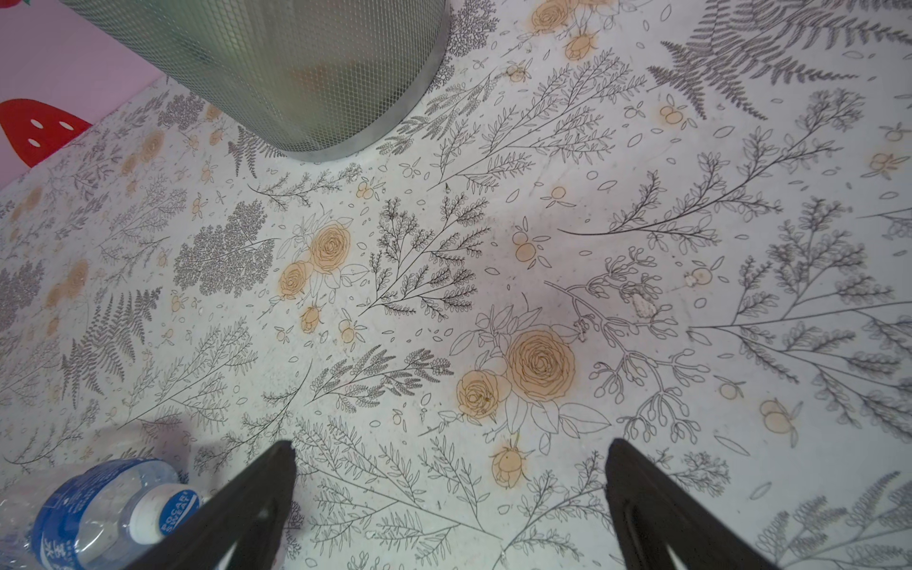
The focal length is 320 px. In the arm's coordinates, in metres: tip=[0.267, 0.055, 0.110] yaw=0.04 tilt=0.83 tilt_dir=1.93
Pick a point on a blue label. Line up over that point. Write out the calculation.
Blue label: at (182, 505)
Spot straight below the gripper: (508, 428)
Offset right in the image ≈ -0.215 m
Offset up in the image ≈ -0.051 m
Image right, in the arm's axes = (cos(yaw), sin(yaw)) = (cos(0.04), sin(0.04)) = (0.999, 0.040)
Image up, in the arm's axes = (-sin(yaw), cos(yaw)) = (-0.040, 0.999)
Move = offset right × image right + offset up × image up = -0.215 × (0.999, 0.040) + (-0.051) × (-0.040, 0.999) = (-0.213, -0.060) m
Goal = tip + move = (0.267, 0.055) + (-0.213, -0.060) = (0.054, -0.005) m
Length of the move = √((-0.213)² + (-0.060)²) = 0.221 m
Lined up already (within 0.02 m)? 0.221 ≥ 0.02, so no
